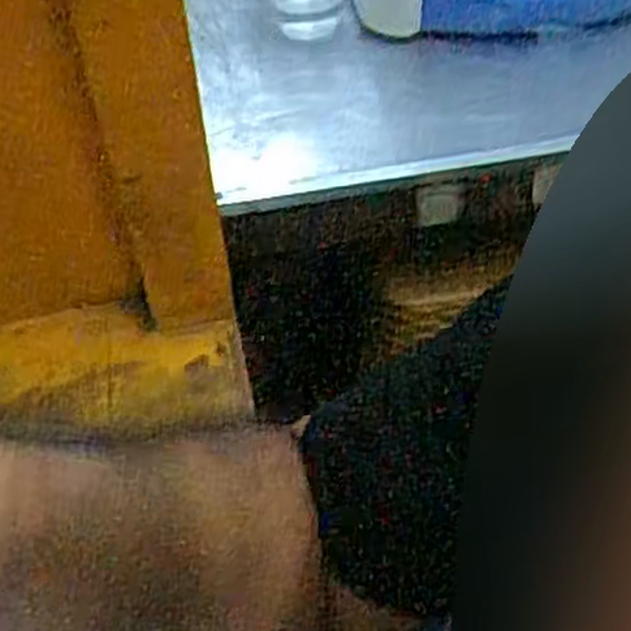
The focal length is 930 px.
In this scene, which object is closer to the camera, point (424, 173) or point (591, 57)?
point (424, 173)

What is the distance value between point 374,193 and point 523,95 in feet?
0.540

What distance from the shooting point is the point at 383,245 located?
0.758 m

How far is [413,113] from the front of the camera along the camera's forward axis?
0.732 m

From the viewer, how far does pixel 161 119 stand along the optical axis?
587mm

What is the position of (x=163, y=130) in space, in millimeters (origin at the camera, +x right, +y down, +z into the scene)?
(-97, -118, 599)

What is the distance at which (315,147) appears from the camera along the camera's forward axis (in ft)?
2.344

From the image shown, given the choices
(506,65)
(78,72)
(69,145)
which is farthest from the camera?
(506,65)

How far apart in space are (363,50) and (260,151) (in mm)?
146

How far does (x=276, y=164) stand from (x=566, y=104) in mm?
246

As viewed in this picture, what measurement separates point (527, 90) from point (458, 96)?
0.064 m

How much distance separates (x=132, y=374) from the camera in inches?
22.05

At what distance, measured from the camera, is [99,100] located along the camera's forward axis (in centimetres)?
54.6

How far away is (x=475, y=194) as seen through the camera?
0.743 meters

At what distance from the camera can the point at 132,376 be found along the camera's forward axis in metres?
0.559

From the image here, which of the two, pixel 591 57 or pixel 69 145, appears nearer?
pixel 69 145

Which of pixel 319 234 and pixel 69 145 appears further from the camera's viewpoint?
pixel 319 234

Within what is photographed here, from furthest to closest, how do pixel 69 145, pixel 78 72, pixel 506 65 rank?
pixel 506 65
pixel 69 145
pixel 78 72

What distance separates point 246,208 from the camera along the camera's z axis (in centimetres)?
69.0

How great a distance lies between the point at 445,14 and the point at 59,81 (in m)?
0.384

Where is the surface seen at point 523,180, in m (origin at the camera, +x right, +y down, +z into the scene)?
(0.166, -0.108, 0.749)

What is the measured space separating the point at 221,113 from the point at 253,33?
0.319 feet

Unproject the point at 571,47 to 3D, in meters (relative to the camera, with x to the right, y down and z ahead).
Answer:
(0.215, -0.225, 0.794)
